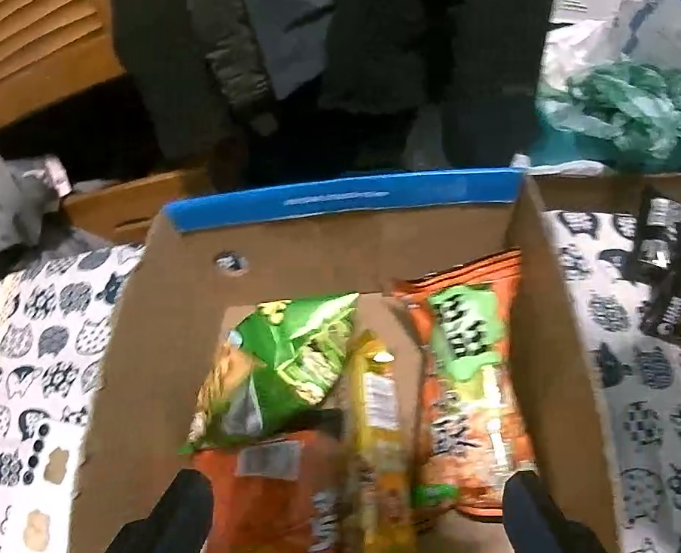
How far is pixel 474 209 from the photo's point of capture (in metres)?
0.272

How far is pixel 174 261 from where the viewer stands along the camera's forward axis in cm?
29.1

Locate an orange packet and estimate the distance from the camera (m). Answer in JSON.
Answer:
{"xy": [471, 387], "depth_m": 0.232}

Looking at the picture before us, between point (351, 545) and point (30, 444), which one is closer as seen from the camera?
point (351, 545)

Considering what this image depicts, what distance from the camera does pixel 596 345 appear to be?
0.897ft

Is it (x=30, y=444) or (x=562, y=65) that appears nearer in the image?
(x=30, y=444)

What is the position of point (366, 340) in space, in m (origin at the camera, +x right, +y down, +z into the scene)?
(0.016, 0.039, 0.281)

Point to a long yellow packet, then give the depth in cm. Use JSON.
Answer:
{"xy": [381, 523], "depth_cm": 20.9}

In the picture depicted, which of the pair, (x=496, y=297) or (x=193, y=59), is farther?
(x=193, y=59)

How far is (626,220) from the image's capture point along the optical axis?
13.53 inches

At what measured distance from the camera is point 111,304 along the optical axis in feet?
1.284

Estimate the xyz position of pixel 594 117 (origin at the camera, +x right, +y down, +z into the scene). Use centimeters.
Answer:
(27.9, -19.0, 44.2)

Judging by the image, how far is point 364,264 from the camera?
1.045 ft

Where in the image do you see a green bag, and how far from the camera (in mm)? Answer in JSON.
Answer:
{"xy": [283, 365], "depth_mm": 280}

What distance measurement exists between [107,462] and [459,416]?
0.603ft

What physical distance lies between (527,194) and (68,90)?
2.285 feet

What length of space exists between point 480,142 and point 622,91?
0.179m

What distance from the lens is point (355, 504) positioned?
0.218m

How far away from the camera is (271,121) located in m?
0.614

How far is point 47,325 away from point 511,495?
0.446 meters

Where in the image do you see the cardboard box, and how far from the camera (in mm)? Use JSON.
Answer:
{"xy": [569, 372], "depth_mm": 190}
